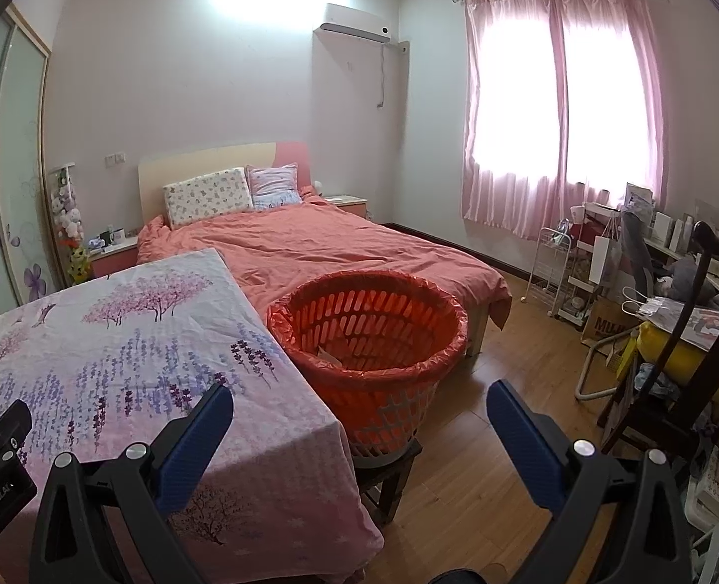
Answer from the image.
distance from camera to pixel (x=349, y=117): 265.9 cm
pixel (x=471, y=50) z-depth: 191.1 cm
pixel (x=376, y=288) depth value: 53.6 cm
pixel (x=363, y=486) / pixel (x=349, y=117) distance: 301.7 cm
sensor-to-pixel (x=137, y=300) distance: 41.3 cm
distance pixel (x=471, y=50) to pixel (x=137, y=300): 291.9 cm
